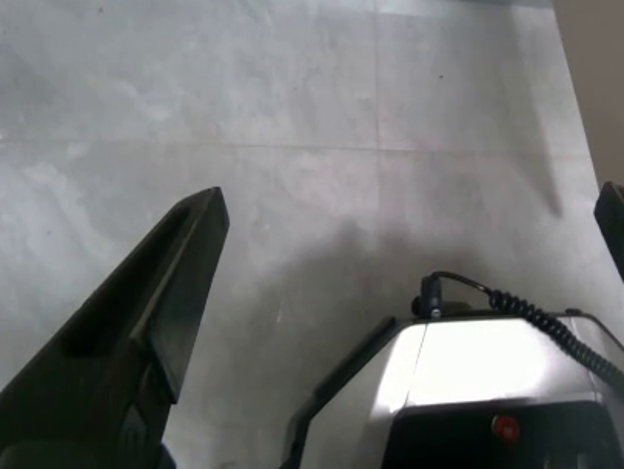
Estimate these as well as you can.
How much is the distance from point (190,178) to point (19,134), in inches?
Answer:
~9.6 inches
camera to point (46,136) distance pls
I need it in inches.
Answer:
~30.8 inches
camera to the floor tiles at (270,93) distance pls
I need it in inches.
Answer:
~31.9 inches
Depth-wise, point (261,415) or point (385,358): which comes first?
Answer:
point (385,358)
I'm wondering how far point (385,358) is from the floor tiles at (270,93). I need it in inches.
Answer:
~18.5 inches
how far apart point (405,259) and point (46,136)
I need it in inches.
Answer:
~22.2 inches
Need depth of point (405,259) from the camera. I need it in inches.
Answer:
~31.5 inches
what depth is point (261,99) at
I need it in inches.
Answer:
~31.8 inches
